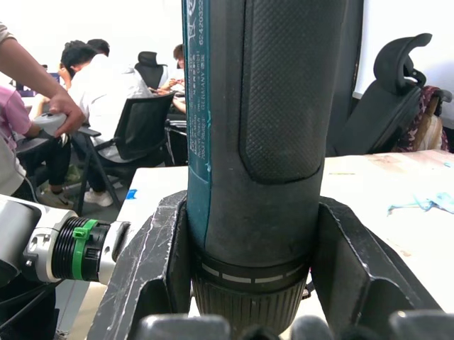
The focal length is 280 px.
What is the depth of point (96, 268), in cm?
25.1
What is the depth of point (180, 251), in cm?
6.8
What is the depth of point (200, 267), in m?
0.078
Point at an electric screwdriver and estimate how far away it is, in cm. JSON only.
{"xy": [260, 57], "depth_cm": 5.5}
